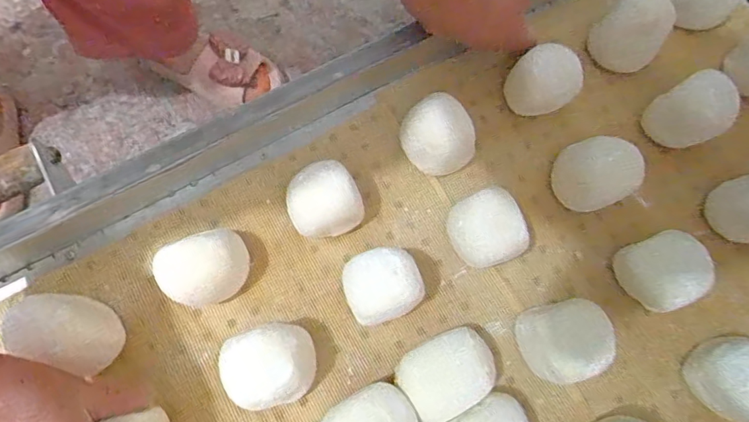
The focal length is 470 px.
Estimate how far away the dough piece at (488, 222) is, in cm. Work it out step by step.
Edge pixels: (452, 245), (522, 212)
Real span: about 6.0 cm
Span in the image = sqrt((522 - 452)^2 + (245 - 212)^2) = 77 px
Depth = focal length * real span / span in the image = 470 * 6.0 / 77 = 36.6 cm
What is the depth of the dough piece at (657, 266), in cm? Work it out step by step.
Edge pixels: (623, 289), (710, 253)
Real span: about 7.2 cm
Span in the image = sqrt((710 - 623)^2 + (289 - 253)^2) = 94 px
Depth = focal length * real span / span in the image = 470 * 7.2 / 94 = 36.0 cm
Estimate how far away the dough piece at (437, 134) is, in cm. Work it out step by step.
Edge pixels: (439, 91), (439, 176)
Real span: about 6.9 cm
Span in the image = 176 - 91 = 85 px
Depth = focal length * real span / span in the image = 470 * 6.9 / 85 = 38.2 cm
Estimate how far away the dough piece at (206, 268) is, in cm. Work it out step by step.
Edge pixels: (158, 287), (248, 251)
Real span: about 7.2 cm
Span in the image = sqrt((248 - 158)^2 + (287 - 251)^2) = 97 px
Depth = focal length * real span / span in the image = 470 * 7.2 / 97 = 34.9 cm
